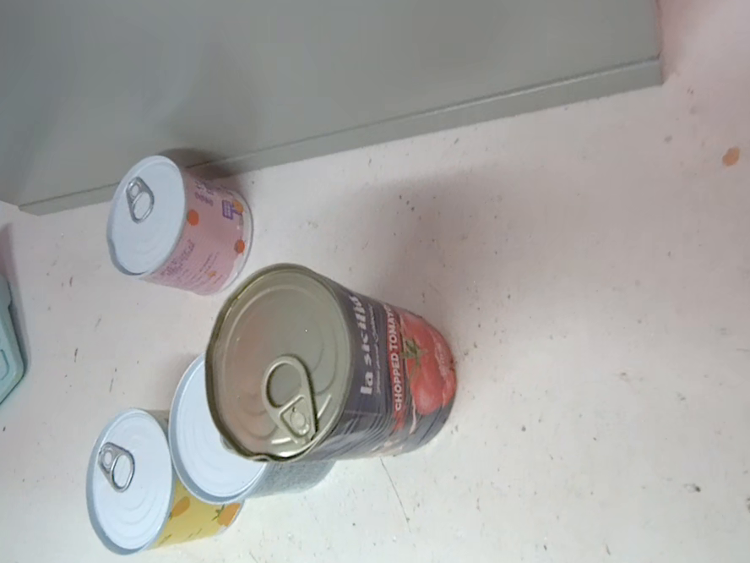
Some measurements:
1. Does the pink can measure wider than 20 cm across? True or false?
False.
